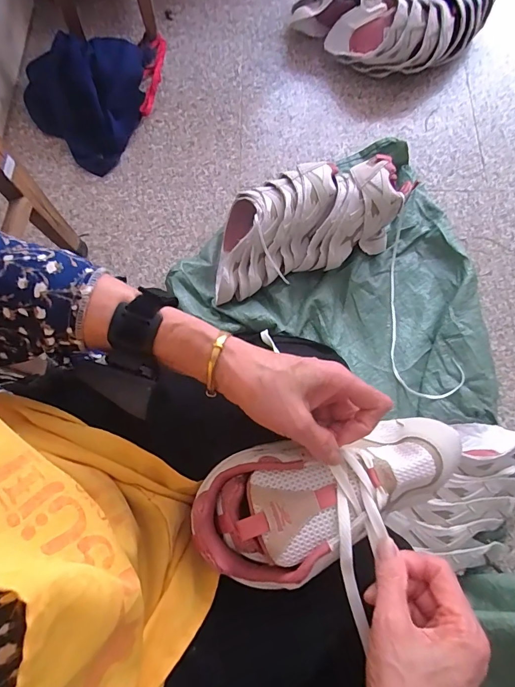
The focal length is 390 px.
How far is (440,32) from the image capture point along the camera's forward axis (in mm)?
1048

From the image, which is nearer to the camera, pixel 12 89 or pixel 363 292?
pixel 363 292

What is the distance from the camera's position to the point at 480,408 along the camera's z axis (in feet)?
2.643

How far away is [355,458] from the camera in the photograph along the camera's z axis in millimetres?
335

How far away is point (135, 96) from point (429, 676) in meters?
1.429

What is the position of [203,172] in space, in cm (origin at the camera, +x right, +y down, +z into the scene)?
(-15.1, -47.6, 107.3)

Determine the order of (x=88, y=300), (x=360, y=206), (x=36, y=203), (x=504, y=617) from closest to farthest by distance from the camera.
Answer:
(x=88, y=300)
(x=504, y=617)
(x=36, y=203)
(x=360, y=206)

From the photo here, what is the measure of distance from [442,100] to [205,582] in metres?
1.378

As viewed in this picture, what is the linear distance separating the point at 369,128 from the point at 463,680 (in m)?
1.234

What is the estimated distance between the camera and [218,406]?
39.9 cm

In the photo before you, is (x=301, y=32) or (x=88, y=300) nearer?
(x=88, y=300)

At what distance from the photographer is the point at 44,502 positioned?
25.3 cm

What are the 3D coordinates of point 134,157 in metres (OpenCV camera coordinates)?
(-0.350, -0.527, 1.094)

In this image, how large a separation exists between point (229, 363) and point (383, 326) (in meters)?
0.675

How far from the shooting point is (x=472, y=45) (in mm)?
1266

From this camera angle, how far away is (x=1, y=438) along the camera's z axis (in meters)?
0.256

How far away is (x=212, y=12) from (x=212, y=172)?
34.33 inches

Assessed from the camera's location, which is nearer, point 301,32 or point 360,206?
point 360,206

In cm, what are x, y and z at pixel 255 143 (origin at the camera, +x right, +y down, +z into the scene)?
(-0.7, -57.1, 110.6)

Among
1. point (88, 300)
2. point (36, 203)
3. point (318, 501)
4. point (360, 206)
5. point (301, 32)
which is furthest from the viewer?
point (301, 32)

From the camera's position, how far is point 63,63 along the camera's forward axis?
1170 millimetres

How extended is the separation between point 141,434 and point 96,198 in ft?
2.766

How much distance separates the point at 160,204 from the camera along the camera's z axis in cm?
101.6
